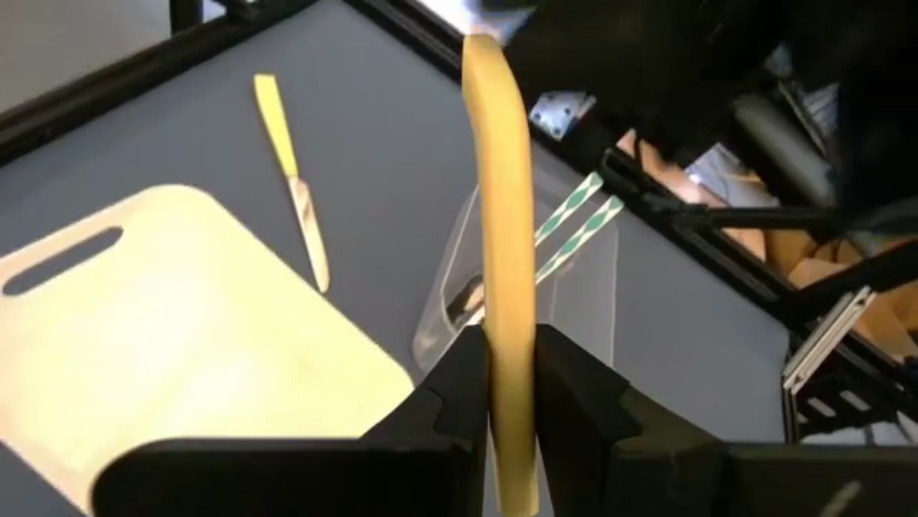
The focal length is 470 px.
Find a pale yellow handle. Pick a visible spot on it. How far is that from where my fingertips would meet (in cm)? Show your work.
Where the fingertips would meet: at (506, 344), depth ≈ 11.0 cm
Pale yellow handle: at (499, 259), depth ≈ 9.6 cm
Forward = object depth − fingertip depth = 9.6 − 11.0 = -1.4 cm
Right of the fingertips ≈ -0.3 cm
Down from the fingertips ≈ -2.0 cm
Straight-line distance = √(forward² + right² + down²) = √((-1.4)² + (-0.3)² + (-2.0)²) = 2.5 cm
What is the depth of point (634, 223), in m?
0.591
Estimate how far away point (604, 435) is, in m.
0.061
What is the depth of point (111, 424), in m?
0.257
